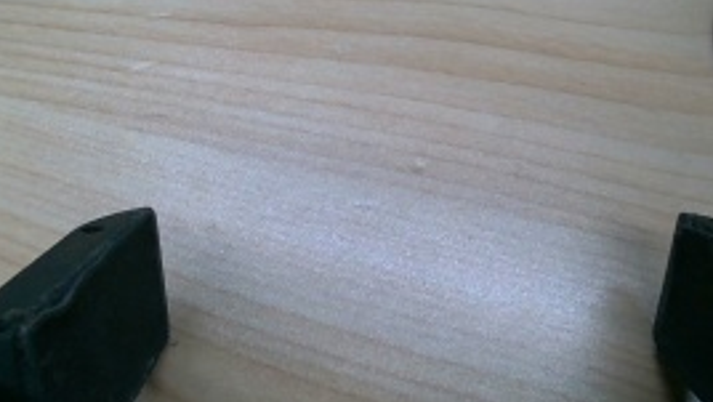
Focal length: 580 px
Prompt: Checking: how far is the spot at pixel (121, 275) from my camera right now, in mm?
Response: 76

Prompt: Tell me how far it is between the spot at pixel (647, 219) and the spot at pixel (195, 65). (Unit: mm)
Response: 98

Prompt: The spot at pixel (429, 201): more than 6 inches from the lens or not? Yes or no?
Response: No.

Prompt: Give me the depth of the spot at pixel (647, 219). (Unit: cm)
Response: 10.8

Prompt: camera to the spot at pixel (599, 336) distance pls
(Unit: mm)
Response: 98

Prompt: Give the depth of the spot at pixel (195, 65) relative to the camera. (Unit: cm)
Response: 12.7

